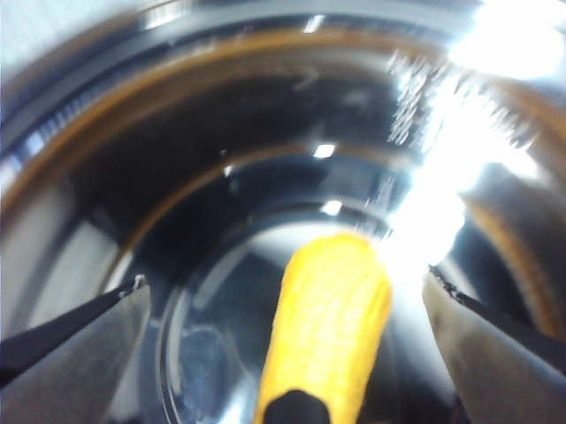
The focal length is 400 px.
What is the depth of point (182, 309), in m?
0.192
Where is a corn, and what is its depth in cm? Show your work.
Location: (326, 319)
Endpoints: (273, 320), (379, 343)
Size in the image = √((379 − 273)² + (343 − 320)²) = 108 px
Physical size ≈ 3.5 cm
Depth = focal length × physical size ÷ size in the image = 400 × 3.5 ÷ 108 = 13.0 cm
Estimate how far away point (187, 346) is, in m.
0.189
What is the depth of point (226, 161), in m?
0.185
